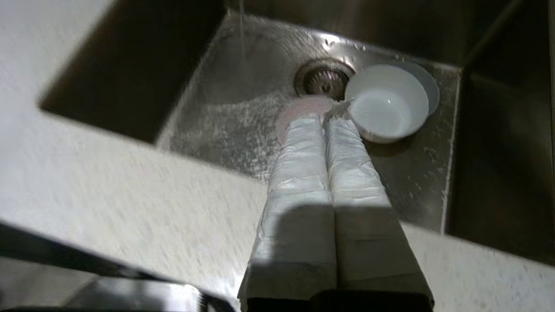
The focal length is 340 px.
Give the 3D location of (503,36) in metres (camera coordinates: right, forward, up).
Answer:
(0.325, 0.473, 0.173)

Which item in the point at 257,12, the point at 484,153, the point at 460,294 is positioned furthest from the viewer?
the point at 257,12

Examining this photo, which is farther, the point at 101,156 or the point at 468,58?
the point at 468,58

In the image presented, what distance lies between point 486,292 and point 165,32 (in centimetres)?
49.0

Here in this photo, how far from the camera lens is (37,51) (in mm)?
357

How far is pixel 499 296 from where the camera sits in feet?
0.846

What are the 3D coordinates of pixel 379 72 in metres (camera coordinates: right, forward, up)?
(0.152, 0.500, 0.125)

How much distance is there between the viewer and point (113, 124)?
440mm

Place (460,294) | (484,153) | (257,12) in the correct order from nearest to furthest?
(460,294) < (484,153) < (257,12)

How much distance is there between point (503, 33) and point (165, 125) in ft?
1.732

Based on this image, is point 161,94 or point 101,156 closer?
point 101,156

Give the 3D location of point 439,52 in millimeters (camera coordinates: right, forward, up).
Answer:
(275, 566, 177)

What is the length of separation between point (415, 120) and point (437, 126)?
3.71 inches

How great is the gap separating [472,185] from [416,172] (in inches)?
3.48

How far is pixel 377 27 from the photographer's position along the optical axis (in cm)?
57.3

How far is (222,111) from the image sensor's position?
22.39 inches

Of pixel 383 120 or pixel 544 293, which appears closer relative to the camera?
pixel 544 293

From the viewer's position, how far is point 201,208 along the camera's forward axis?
287 mm

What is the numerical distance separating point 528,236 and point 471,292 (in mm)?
113

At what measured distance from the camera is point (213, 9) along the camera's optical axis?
601mm

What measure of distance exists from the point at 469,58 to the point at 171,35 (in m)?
0.478

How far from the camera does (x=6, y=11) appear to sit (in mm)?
381

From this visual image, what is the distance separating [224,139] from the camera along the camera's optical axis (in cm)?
54.9
